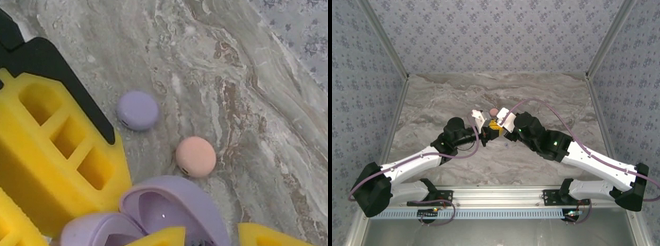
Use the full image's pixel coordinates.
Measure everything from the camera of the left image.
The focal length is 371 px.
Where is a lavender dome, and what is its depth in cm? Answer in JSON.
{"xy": [137, 110], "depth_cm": 42.7}
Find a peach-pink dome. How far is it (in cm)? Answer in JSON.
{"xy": [195, 156], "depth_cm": 43.1}
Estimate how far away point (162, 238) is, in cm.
8.3
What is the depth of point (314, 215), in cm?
49.1
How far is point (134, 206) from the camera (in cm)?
10.6
